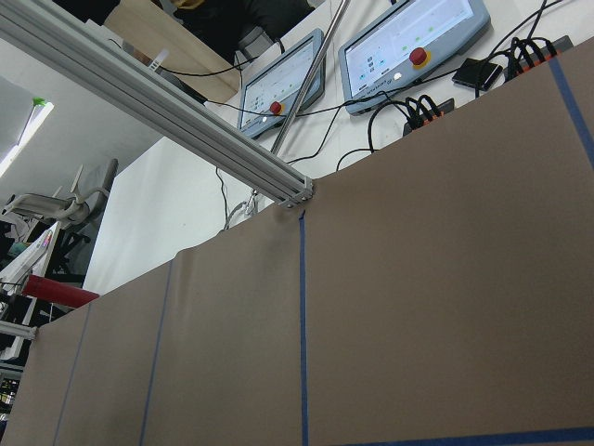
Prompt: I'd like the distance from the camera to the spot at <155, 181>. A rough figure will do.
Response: 59 in

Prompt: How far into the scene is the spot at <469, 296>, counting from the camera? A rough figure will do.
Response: 18 in

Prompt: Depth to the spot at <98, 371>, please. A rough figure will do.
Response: 40 in

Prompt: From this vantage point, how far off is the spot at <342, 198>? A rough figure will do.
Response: 26 in

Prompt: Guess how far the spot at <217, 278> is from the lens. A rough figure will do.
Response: 32 in

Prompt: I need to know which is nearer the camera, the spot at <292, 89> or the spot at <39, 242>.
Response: The spot at <292, 89>

